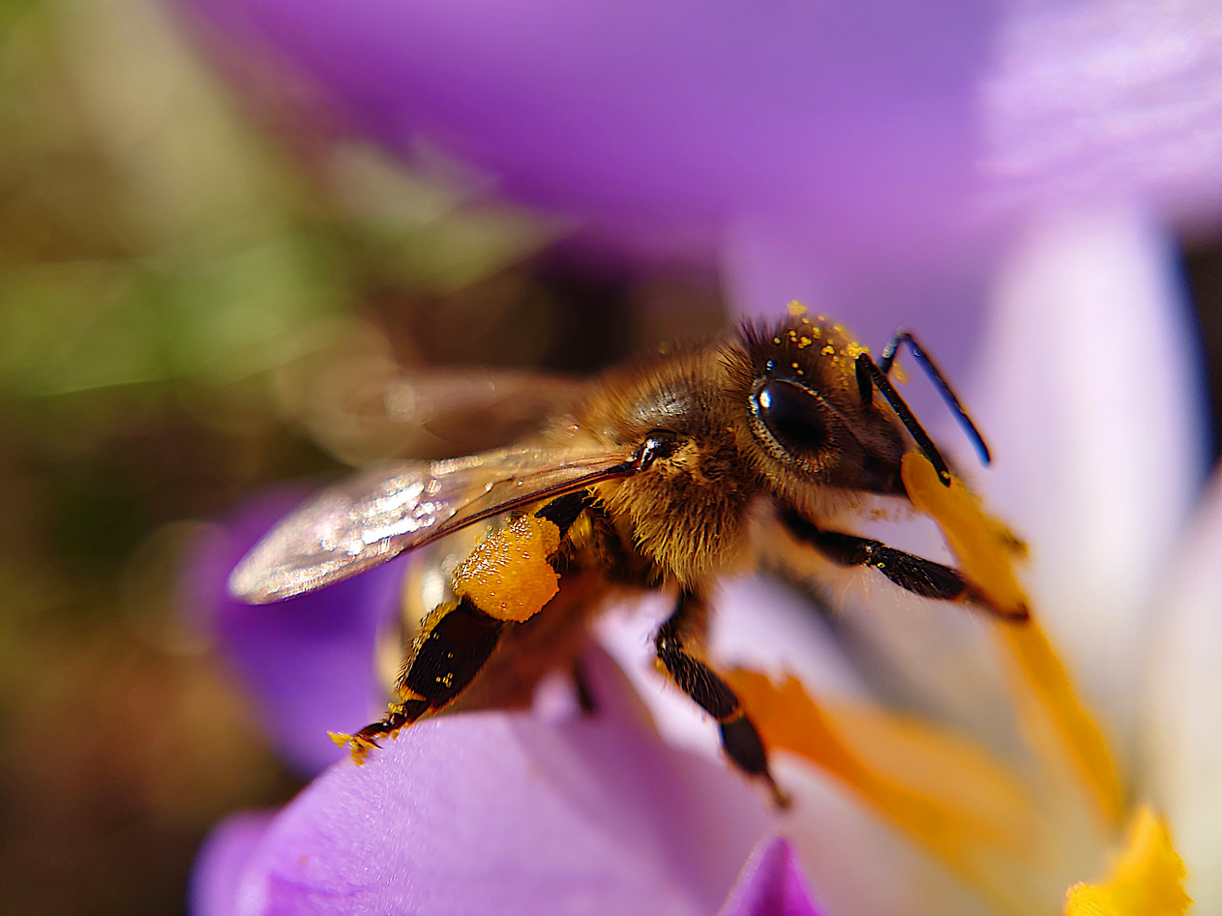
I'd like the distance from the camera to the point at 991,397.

2.5 inches

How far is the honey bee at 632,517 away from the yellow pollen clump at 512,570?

0.1 inches

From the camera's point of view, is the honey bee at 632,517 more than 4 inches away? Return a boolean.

False

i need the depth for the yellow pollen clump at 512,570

1.9 inches

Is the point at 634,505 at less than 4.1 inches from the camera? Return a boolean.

True

